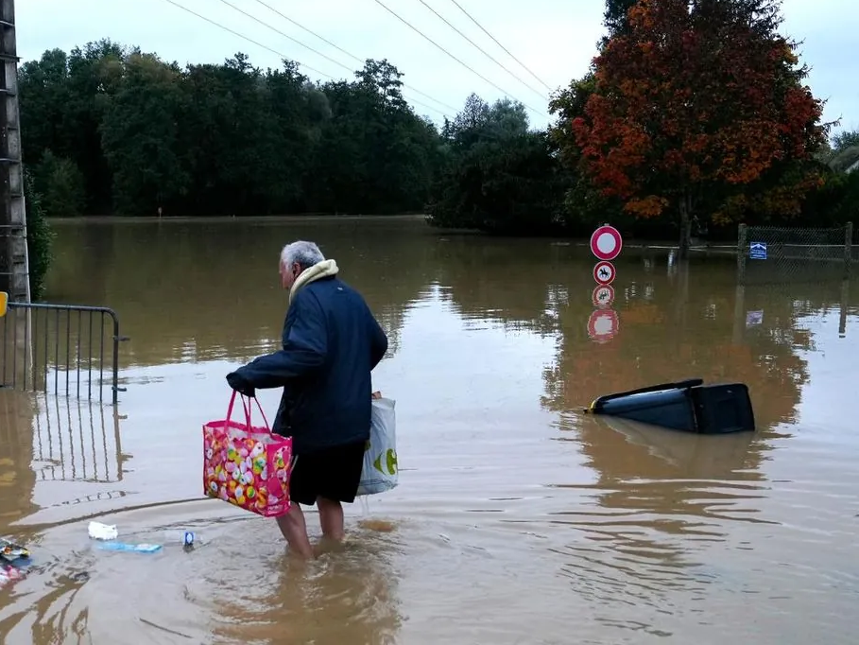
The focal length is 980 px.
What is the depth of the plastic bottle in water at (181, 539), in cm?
557.8
